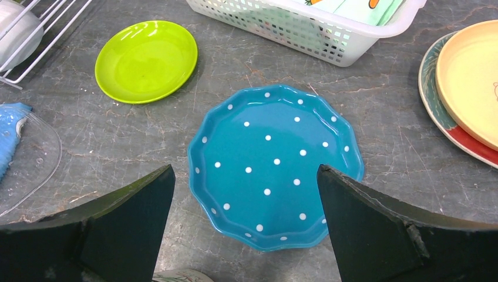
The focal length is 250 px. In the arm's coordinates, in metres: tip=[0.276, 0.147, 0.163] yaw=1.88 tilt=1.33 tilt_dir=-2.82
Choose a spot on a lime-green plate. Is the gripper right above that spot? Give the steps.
Lime-green plate: at (145, 63)
Where the gripper would land: (253, 212)
Error right in the image ≈ -0.158 m
Error up in the image ≈ 0.221 m
Image right, in the arm's axes = (cos(yaw), sin(yaw)) = (cos(1.88), sin(1.88)) = (-0.304, 0.953)
Image up, in the arm's axes = (-sin(yaw), cos(yaw)) = (-0.953, -0.304)
Move = error right × image right + error up × image up = -0.158 × (-0.304, 0.953) + 0.221 × (-0.953, -0.304) = (-0.163, -0.218) m
Goal = tip + move = (0.276, 0.147) + (-0.163, -0.218) = (0.113, -0.071) m
Distance to move = √((-0.163)² + (-0.218)²) = 0.272 m
Lined up (within 0.02 m)? 0.272 ≥ 0.02, so no
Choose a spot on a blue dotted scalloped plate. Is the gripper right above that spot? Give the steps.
Blue dotted scalloped plate: at (273, 132)
Where the gripper would land: (253, 212)
Error right in the image ≈ 0.027 m
Error up in the image ≈ 0.096 m
Image right, in the arm's axes = (cos(yaw), sin(yaw)) = (cos(1.88), sin(1.88)) = (-0.304, 0.953)
Image up, in the arm's axes = (-sin(yaw), cos(yaw)) = (-0.953, -0.304)
Move = error right × image right + error up × image up = 0.027 × (-0.304, 0.953) + 0.096 × (-0.953, -0.304) = (-0.100, -0.003) m
Goal = tip + move = (0.276, 0.147) + (-0.100, -0.003) = (0.176, 0.144) m
Distance to move = √((-0.100)² + (-0.003)²) = 0.100 m
Lined up (within 0.02 m)? 0.100 ≥ 0.02, so no
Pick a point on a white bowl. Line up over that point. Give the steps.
White bowl: at (24, 26)
Where the gripper would land: (253, 212)
Error right in the image ≈ -0.320 m
Error up in the image ≈ 0.253 m
Image right, in the arm's axes = (cos(yaw), sin(yaw)) = (cos(1.88), sin(1.88)) = (-0.304, 0.953)
Image up, in the arm's axes = (-sin(yaw), cos(yaw)) = (-0.953, -0.304)
Move = error right × image right + error up × image up = -0.320 × (-0.304, 0.953) + 0.253 × (-0.953, -0.304) = (-0.144, -0.382) m
Goal = tip + move = (0.276, 0.147) + (-0.144, -0.382) = (0.132, -0.235) m
Distance to move = √((-0.144)² + (-0.382)²) = 0.408 m
Lined up already (within 0.02 m)? 0.408 ≥ 0.02, so no
